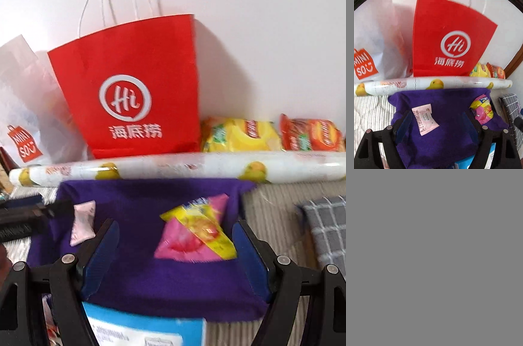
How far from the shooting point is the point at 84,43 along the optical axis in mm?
192

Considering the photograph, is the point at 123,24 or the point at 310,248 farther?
the point at 310,248

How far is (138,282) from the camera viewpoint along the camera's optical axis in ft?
0.725

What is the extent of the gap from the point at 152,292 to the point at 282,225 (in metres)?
0.224

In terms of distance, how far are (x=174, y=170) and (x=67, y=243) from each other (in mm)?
226

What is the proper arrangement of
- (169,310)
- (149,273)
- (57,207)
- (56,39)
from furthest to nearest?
(56,39)
(149,273)
(169,310)
(57,207)

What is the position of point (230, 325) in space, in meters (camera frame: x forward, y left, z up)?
(0.168, -0.073, -0.194)

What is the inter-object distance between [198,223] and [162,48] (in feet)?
0.763

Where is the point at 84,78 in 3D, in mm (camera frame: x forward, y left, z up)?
(235, 136, 146)

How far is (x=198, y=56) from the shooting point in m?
0.299

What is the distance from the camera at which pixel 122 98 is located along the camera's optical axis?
262 mm

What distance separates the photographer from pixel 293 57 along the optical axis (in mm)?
262

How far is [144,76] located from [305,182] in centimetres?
34.5

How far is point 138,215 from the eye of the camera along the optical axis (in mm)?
296

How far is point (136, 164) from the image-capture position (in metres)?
0.301

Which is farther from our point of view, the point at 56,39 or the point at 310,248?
the point at 56,39

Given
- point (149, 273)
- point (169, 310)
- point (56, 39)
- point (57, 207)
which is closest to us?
point (57, 207)

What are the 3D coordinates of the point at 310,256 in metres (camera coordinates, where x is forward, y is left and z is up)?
(0.198, -0.204, -0.123)

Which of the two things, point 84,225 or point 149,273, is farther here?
point 84,225

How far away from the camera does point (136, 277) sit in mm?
226

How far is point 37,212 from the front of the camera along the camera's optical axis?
12.4 centimetres

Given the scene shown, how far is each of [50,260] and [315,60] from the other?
635mm

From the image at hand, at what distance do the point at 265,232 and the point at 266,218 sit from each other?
27mm
